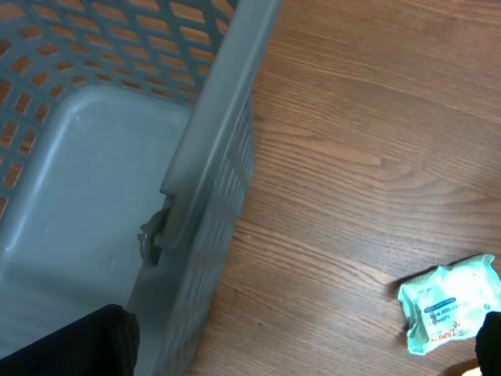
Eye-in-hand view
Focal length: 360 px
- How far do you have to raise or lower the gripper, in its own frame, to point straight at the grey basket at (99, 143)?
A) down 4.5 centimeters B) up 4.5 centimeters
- A)
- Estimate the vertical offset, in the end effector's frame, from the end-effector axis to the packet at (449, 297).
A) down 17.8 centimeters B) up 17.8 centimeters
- A)
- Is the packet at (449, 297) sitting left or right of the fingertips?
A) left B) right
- B)
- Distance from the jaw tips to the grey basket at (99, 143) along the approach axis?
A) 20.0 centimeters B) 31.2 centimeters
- B)
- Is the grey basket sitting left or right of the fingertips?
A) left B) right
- A)
